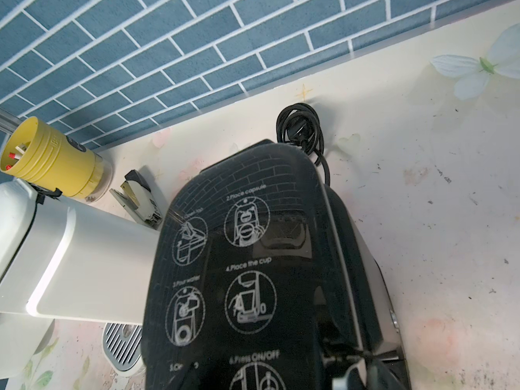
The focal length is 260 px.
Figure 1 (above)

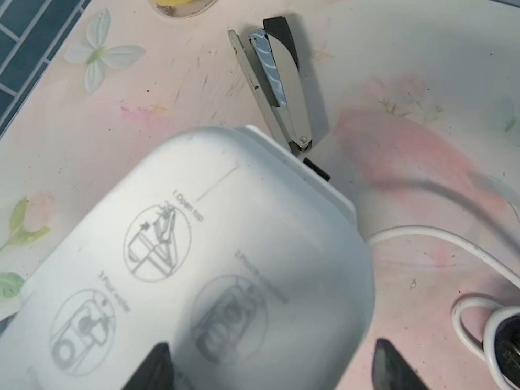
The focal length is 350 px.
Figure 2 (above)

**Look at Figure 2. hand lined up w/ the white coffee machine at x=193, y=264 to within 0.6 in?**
No

